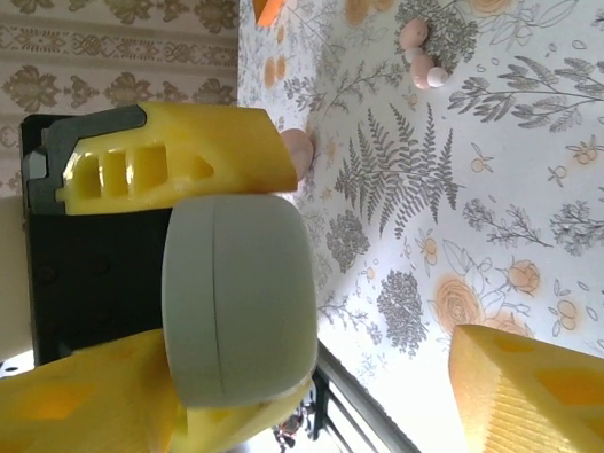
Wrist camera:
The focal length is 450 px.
compared to the closed whitish pebble-shaped charging case at (240, 298), the tiny pale pink glossy earbuds is more to the right in this shot.
In distance from the camera, the tiny pale pink glossy earbuds compared with the closed whitish pebble-shaped charging case at (240, 298) is farther.
Sliding the closed whitish pebble-shaped charging case at (240, 298) over to the tiny pale pink glossy earbuds would move it in the image in this vertical direction: up.
